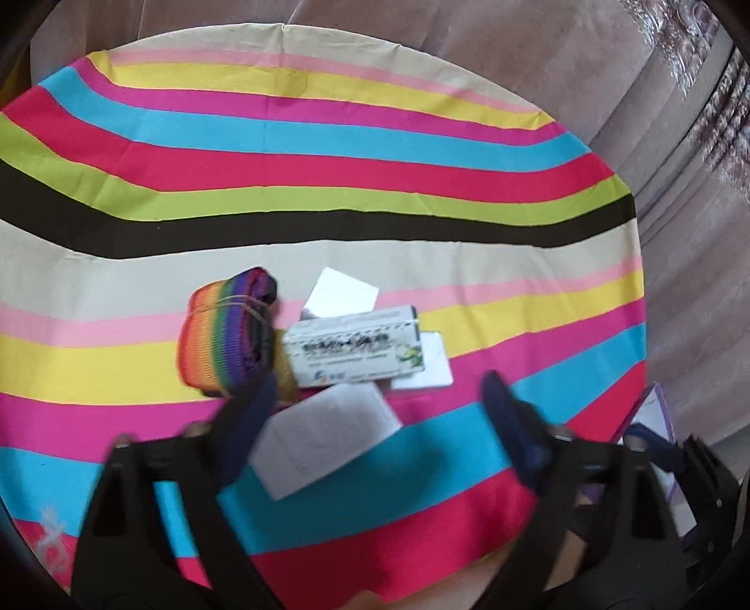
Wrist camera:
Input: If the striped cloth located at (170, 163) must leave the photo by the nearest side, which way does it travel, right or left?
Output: left
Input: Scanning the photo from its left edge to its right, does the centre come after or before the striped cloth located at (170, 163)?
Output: after
